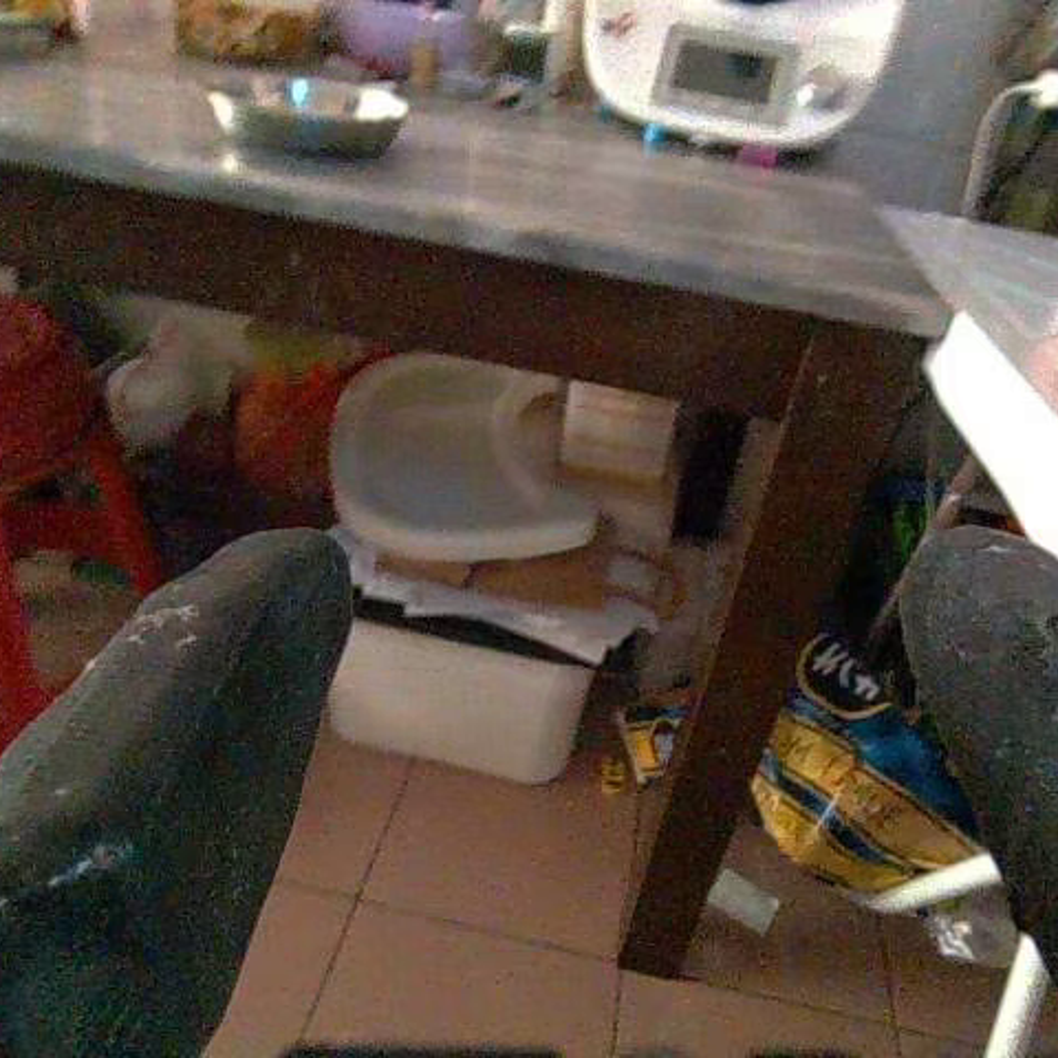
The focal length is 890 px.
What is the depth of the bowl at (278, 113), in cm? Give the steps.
Actual size ≈ 11.3 cm
Edges: (211, 110), (403, 121)
Size in pixels = √((403 - 211)² + (121 - 110)²) = 192 px
Depth = focal length × actual size / size in pixels = 890 × 11.3 / 192 = 52.4 cm
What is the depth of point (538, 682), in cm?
90.3
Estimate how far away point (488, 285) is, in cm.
48.8
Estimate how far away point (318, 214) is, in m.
0.48
